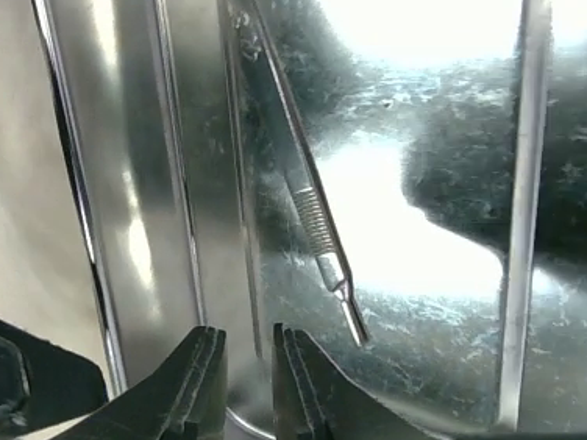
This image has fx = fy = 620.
Query: Relative to the camera, is the surface at 583,30 farther off than the surface at 33,350?
A) No
B) Yes
Result: A
Query: Looking at this photo, is the surface at 0,150 or the surface at 278,24 farther from where the picture was taken?
A) the surface at 0,150
B) the surface at 278,24
Result: A
Query: Who is nearer to the camera, the surface at 234,375 or the surface at 565,245?
A) the surface at 565,245
B) the surface at 234,375
Result: A
Query: Guess how far the surface at 437,117 is from the lens.
A) 17 centimetres
B) 29 centimetres
C) 90 centimetres
D) 51 centimetres
Result: A
Query: Any idea how far the surface at 583,30 is from the surface at 234,375?
A) 16 centimetres
B) 32 centimetres
C) 8 centimetres
Result: A
Query: Distance of the surface at 565,245 relative to the surface at 0,150?
A) 12 centimetres
B) 22 centimetres
Result: B
